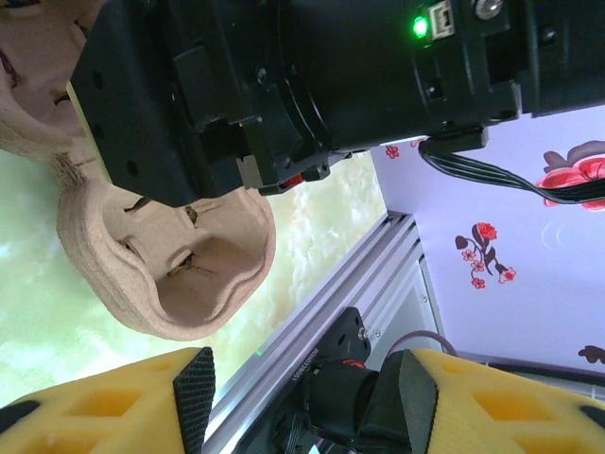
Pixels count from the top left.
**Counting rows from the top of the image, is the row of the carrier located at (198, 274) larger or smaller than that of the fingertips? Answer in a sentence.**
The row number is smaller for the carrier located at (198, 274).

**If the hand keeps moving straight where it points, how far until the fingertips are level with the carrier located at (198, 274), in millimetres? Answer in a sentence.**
To be level with the carrier located at (198, 274), the gripper must still advance 116 mm.

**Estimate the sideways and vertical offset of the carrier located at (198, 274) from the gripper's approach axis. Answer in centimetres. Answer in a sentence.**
The in-plane displacement from the gripper axis to the carrier located at (198, 274) amounts to 6.7 cm left and 6.5 cm down.

